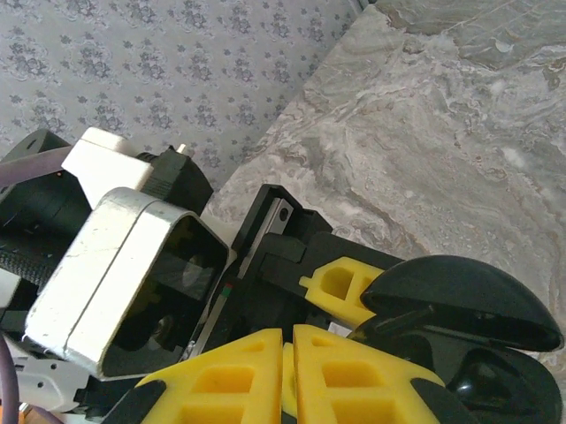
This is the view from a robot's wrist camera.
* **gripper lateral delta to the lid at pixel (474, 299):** right: 4.5 centimeters
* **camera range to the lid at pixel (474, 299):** 8.3 centimeters
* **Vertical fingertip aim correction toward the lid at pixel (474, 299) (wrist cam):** up
